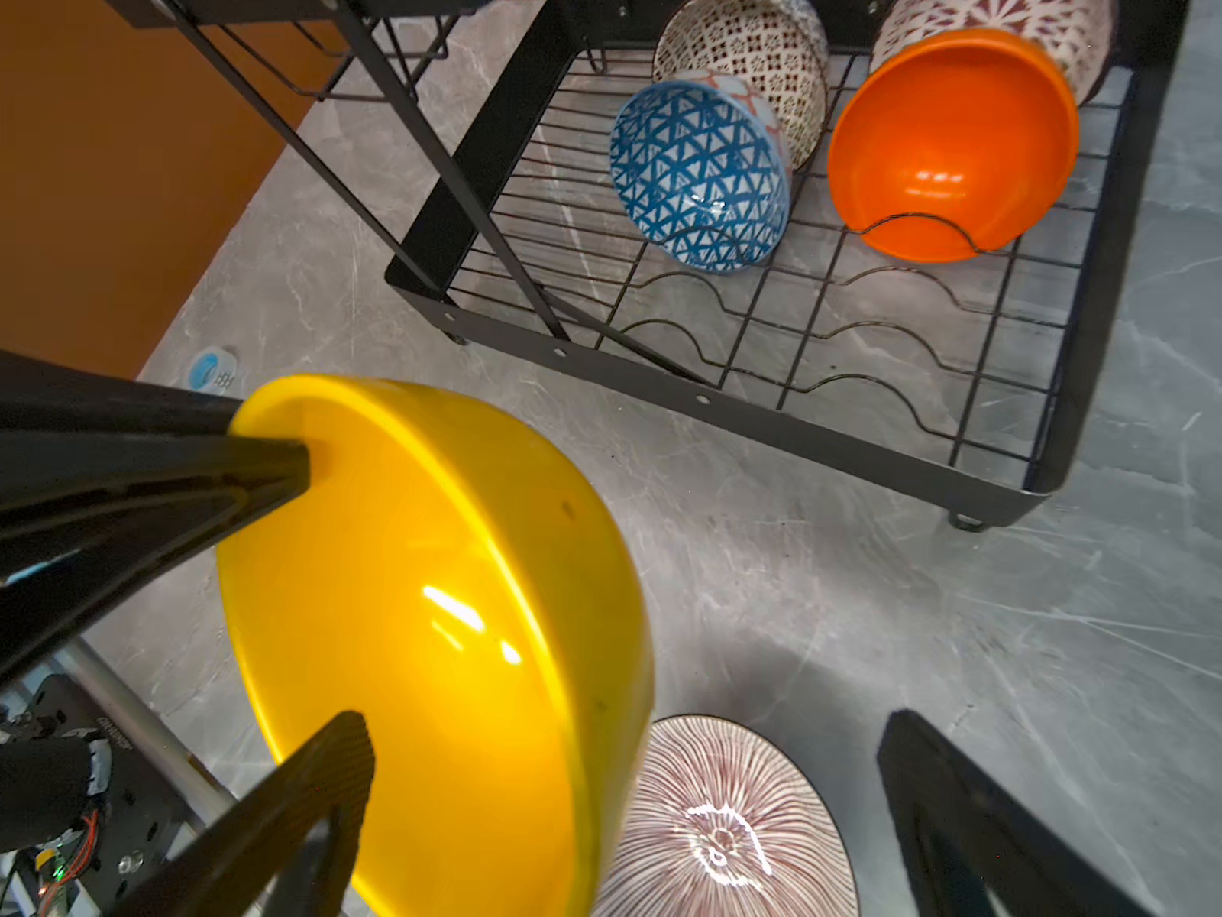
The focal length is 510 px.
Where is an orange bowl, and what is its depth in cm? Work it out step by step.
Pixel: (954, 147)
Endpoints: (888, 61), (1019, 234)
Span in pixels = √((1019 - 888)² + (234 - 61)²) = 217 px
Physical span ≈ 11.5 cm
Depth = focal length · physical span / span in pixels = 510 · 11.5 / 217 = 27.0 cm
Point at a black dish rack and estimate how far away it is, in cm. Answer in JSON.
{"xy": [908, 374], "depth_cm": 30.4}
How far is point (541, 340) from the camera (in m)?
0.324
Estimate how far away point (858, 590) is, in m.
0.278
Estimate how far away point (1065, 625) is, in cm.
24.7
